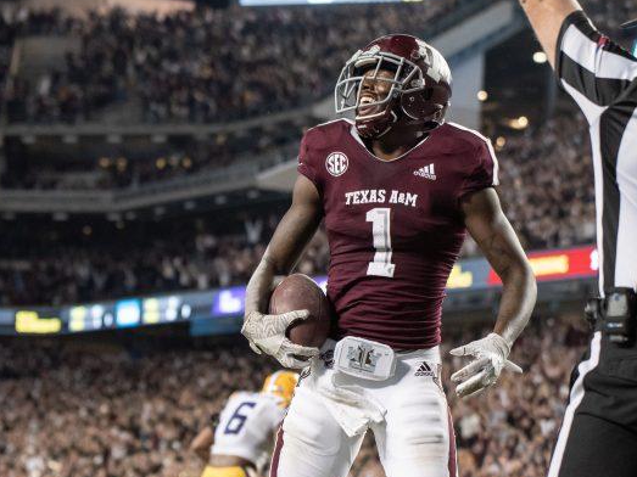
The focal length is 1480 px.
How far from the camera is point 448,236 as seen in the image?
570 centimetres

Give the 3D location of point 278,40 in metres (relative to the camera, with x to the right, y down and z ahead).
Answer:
(-1.23, -6.08, 46.21)

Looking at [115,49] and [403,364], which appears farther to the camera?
[115,49]

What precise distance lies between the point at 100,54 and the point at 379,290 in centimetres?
4361

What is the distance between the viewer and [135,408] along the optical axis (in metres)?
38.4

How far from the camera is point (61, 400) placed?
135ft

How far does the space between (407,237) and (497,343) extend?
55cm

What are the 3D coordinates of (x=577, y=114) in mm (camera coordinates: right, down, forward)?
(6264, -2981, 35820)

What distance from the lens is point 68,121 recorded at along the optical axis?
45873 mm

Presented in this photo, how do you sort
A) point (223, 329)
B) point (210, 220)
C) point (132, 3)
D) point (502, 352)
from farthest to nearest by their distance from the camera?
point (132, 3)
point (210, 220)
point (223, 329)
point (502, 352)

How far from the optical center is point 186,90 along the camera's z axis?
45724 millimetres

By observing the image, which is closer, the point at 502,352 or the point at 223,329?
the point at 502,352

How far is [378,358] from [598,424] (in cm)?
181

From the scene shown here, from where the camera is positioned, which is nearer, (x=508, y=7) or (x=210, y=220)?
(x=508, y=7)

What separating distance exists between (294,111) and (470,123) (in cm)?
553

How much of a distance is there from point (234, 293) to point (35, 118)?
41.0 ft

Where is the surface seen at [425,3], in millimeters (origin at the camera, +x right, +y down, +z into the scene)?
(3043, -6659, 42349)

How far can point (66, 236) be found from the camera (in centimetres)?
4808

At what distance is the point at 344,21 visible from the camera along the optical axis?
4566 centimetres

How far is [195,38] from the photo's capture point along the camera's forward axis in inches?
1879

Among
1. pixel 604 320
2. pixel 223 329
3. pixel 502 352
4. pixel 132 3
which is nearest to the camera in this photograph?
pixel 604 320

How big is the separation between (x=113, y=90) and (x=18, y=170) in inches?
161

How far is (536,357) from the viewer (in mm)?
30418
